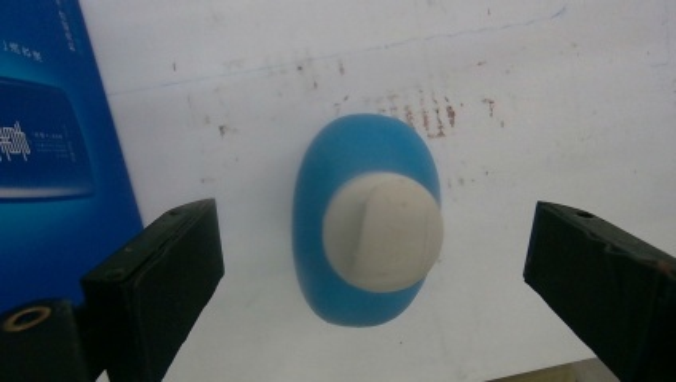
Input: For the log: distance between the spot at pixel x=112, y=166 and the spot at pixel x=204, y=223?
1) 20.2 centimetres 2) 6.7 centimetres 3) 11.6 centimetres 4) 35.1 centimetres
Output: 1
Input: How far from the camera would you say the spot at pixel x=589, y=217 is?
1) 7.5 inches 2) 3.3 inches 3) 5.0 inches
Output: 2
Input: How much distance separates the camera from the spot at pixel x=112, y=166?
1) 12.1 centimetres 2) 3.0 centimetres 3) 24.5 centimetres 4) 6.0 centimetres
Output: 3
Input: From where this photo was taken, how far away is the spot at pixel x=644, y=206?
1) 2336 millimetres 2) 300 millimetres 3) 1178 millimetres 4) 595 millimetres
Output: 2
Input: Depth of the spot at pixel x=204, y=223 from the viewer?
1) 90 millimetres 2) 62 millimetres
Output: 1
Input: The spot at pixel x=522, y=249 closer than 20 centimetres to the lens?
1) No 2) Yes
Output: 1
